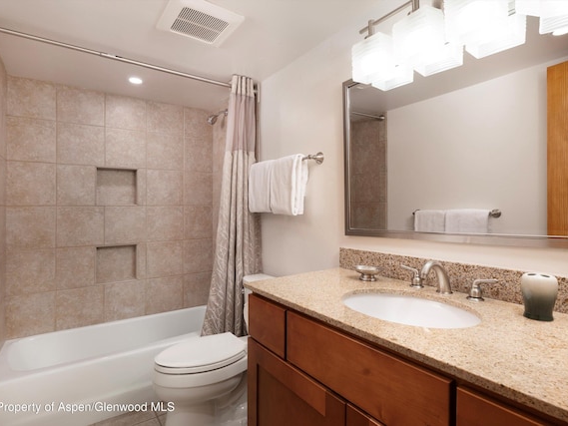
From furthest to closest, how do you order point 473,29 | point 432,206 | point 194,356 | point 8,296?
point 8,296 → point 194,356 → point 432,206 → point 473,29

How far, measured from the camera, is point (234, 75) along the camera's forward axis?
216 cm

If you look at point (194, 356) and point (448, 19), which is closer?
point (448, 19)

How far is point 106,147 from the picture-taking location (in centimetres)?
246

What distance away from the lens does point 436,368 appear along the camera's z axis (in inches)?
24.9

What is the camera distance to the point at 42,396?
1.62 m

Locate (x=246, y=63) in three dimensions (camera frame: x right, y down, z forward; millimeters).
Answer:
(-255, -998, 1984)

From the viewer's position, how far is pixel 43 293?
7.27 ft

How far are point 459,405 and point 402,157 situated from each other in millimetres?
1017

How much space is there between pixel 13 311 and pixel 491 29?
3153 millimetres

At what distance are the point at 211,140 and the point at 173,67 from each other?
986 mm

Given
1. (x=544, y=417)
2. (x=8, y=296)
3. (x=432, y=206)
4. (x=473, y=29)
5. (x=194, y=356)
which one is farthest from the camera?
(x=8, y=296)

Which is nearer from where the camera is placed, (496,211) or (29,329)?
(496,211)

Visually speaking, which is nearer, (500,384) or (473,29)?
(500,384)

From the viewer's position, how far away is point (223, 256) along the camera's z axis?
2.10 meters

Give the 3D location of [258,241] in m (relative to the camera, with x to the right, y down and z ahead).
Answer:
(-0.20, 0.22, 2.24)

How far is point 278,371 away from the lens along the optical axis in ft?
3.43

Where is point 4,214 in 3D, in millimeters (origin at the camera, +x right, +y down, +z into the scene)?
(-1967, 14, 2044)

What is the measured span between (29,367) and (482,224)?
9.27ft

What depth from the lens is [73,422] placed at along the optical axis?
5.53 feet

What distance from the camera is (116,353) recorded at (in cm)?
187

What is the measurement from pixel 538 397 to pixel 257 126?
215 centimetres

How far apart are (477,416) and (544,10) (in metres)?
1.09
